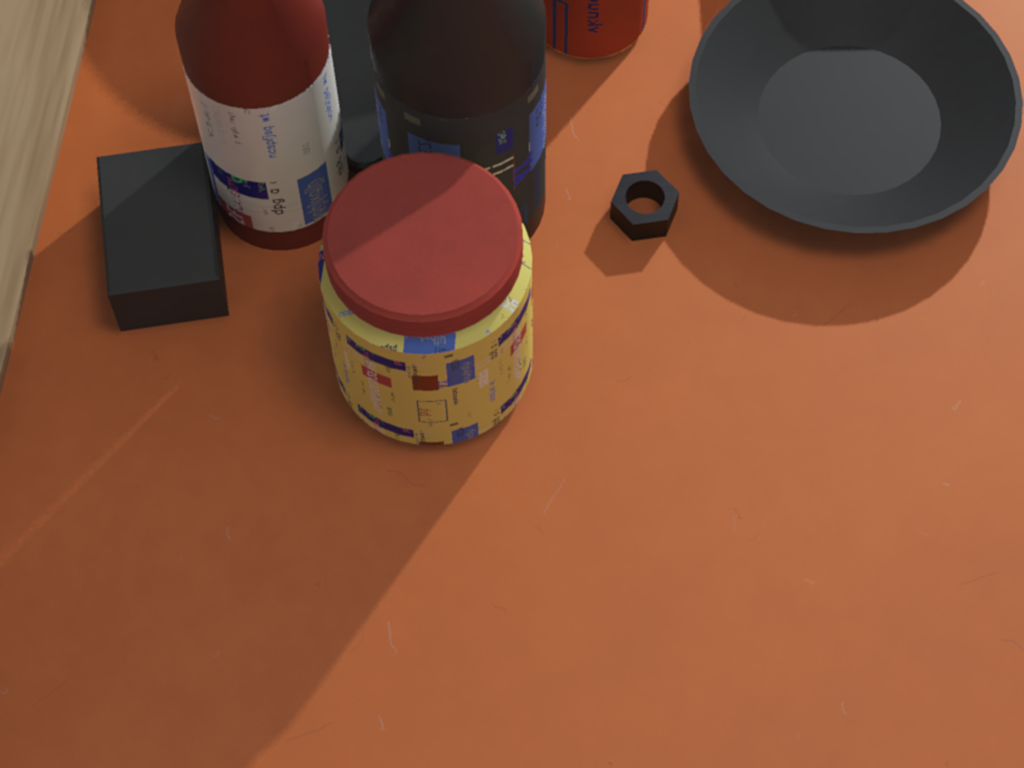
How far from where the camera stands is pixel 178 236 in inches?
33.34

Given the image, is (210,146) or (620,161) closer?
(210,146)

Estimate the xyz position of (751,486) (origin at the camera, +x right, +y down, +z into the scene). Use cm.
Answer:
(9.6, 4.1, 82.5)

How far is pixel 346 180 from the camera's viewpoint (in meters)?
0.877

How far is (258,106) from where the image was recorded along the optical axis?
78.9 cm

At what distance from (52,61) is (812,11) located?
0.341 metres

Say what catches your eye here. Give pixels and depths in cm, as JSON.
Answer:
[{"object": "jar", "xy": [428, 297], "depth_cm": 75.1}, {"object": "nut", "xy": [649, 190], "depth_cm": 88.5}]

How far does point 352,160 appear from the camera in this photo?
89.3 cm

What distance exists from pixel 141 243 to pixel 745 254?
253 mm

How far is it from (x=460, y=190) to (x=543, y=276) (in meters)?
0.109

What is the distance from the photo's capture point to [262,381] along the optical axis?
2.791 feet

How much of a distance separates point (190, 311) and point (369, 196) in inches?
4.84

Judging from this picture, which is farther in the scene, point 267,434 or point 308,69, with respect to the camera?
point 267,434

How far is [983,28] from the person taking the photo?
0.903m

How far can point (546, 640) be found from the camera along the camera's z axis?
0.795m

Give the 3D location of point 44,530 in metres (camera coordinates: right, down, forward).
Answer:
(-0.186, 0.058, 0.820)

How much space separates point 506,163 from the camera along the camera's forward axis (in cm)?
81.7

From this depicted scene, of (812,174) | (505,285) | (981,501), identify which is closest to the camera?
(505,285)
